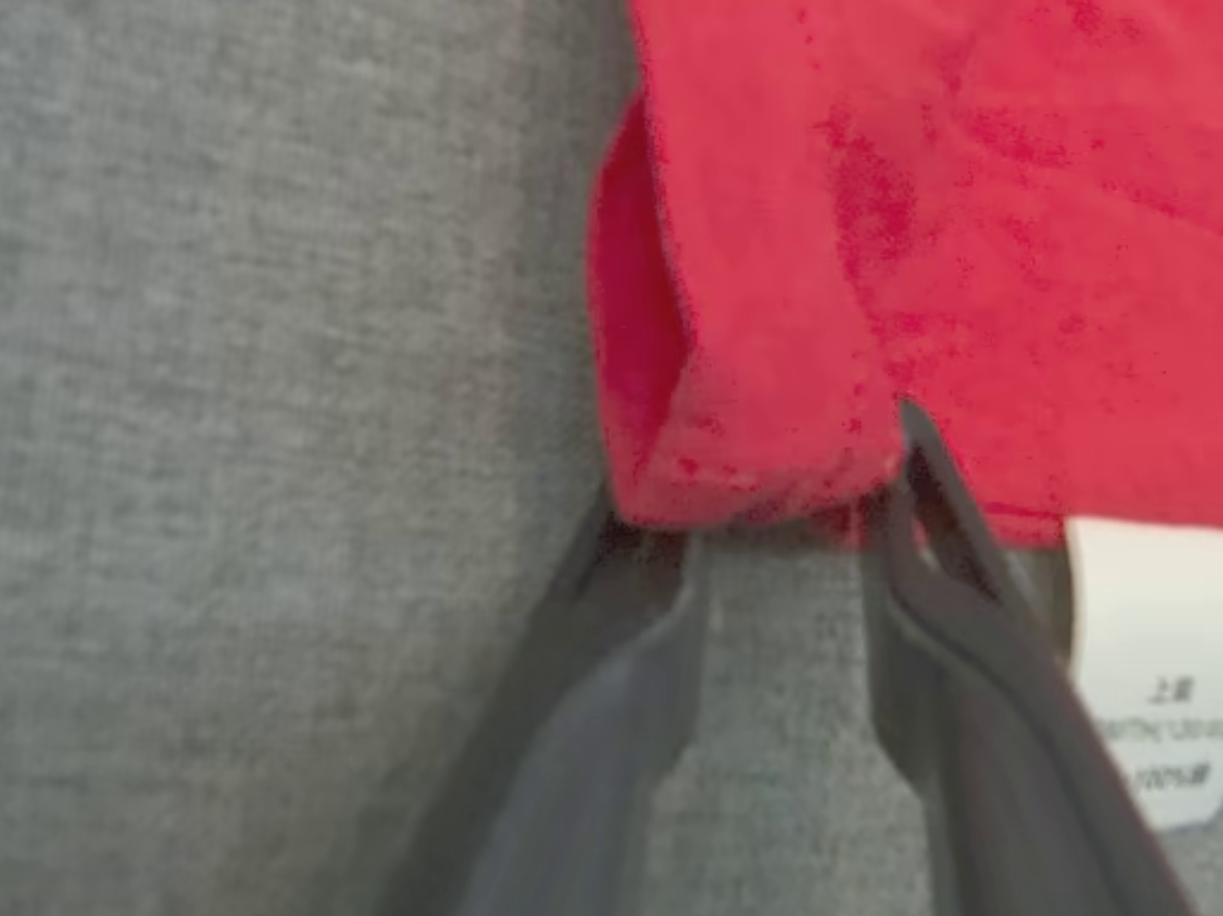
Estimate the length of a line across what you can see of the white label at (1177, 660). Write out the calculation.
True size ≈ 3.0 cm
Edge pixels: (1177, 526), (1177, 826)
Size in the image = 826 − 526 = 300 px
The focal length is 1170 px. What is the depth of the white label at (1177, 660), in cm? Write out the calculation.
Depth = focal length × true size / size in the image = 1170 × 3.0 / 300 = 11.7 cm
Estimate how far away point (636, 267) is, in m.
0.09
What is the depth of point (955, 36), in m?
0.11
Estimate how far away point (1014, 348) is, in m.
0.11
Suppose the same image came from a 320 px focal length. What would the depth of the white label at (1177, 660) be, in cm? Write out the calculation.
Depth = focal length × true size / size in the image = 320 × 3.0 / 300 = 3.2 cm
